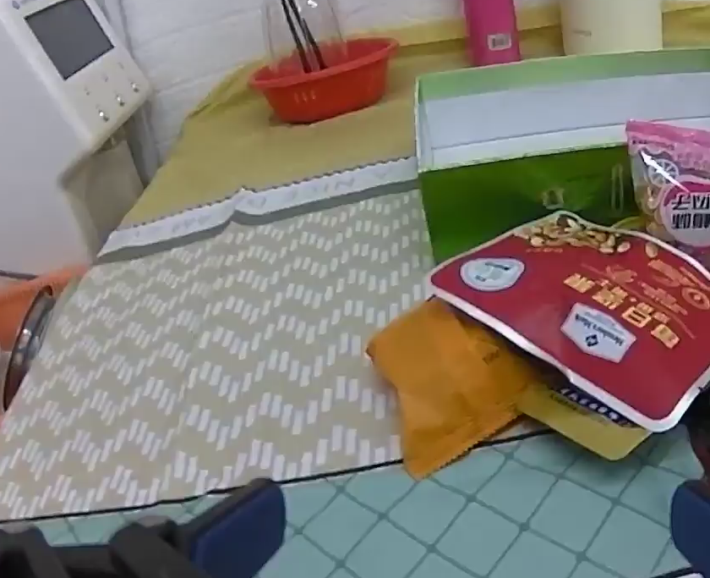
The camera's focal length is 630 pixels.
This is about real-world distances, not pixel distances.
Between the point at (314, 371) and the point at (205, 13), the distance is 66 centimeters.
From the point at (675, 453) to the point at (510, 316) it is 9 centimeters.
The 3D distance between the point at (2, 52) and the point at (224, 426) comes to 54 centimeters.
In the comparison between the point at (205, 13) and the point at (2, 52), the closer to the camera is the point at (2, 52).
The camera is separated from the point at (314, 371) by 33 centimeters.
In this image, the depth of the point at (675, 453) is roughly 23 centimeters.
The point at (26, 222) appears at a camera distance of 70 centimeters.
